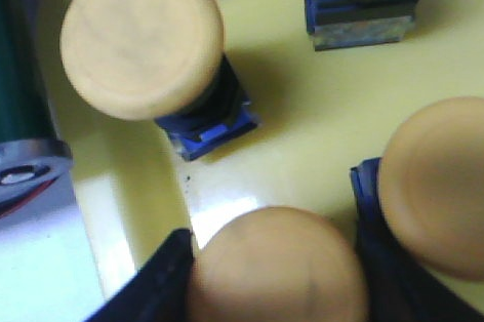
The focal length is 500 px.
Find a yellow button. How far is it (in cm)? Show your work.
Position in the image: (143, 36)
Edges: (63, 59), (220, 20)
Size in pixels = sqrt((220 - 63)^2 + (59 - 20)^2) = 162 px
True size ≈ 3.8 cm
Depth = focal length * true size / size in pixels = 500 * 3.8 / 162 = 11.7 cm
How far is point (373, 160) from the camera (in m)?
0.131
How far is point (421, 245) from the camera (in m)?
0.099
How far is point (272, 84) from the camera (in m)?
0.192
